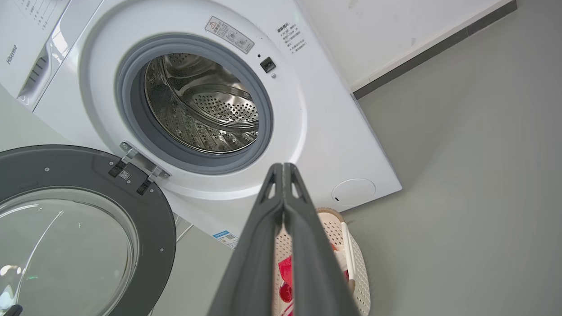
Depth of the spot at pixel [90, 153] from the viewer?
A. 24 centimetres B. 206 centimetres C. 100 centimetres D. 49 centimetres
D.
What is the true 3D distance from the spot at pixel [90, 171] to the spot at pixel [167, 267]?
A. 80 centimetres B. 131 centimetres C. 30 centimetres D. 49 centimetres
C.
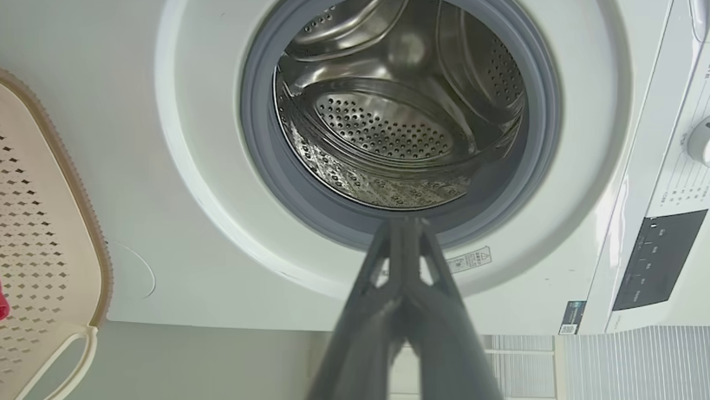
Depth of the spot at pixel [182, 384] from the viewer?
A. 95 centimetres B. 841 centimetres C. 406 centimetres D. 196 centimetres
A.
What is the true 3D distance from the spot at pixel [161, 377] to the spot at pixel [170, 20]?
A. 31 centimetres B. 47 centimetres C. 71 centimetres
C.
